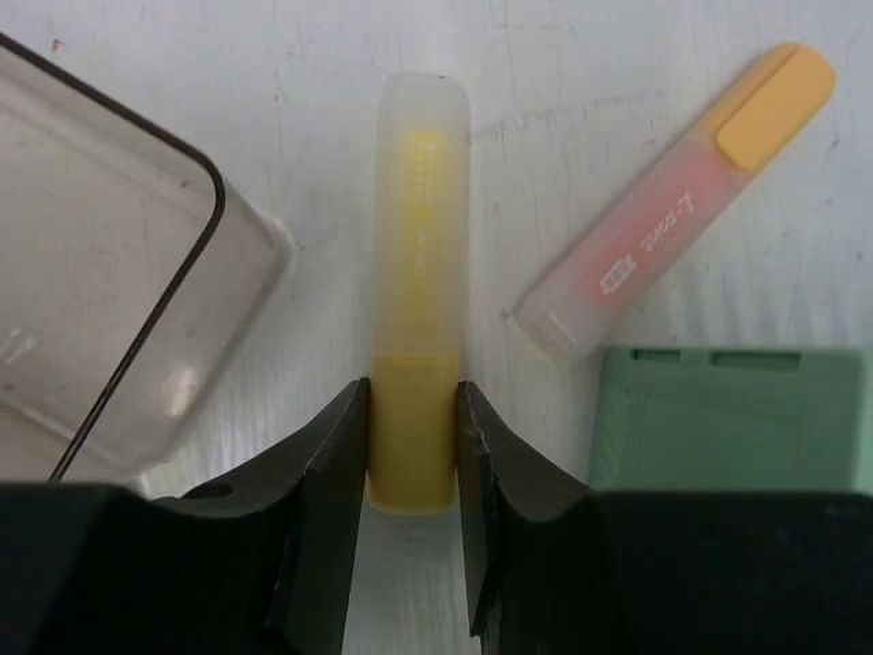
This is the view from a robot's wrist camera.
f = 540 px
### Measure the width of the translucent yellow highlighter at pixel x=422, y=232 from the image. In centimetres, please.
Around 2.6 centimetres, I'd say.

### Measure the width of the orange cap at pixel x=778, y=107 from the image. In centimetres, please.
Around 2.2 centimetres, I'd say.

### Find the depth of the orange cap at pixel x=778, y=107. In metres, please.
The orange cap at pixel x=778, y=107 sits about 0.150 metres away.

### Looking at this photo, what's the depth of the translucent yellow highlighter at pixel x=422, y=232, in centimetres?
The camera is 14.1 centimetres from the translucent yellow highlighter at pixel x=422, y=232.

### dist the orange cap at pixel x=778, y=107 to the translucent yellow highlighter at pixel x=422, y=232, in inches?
I'd say 4.3 inches.

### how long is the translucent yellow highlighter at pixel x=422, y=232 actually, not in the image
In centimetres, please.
Roughly 12.2 centimetres.

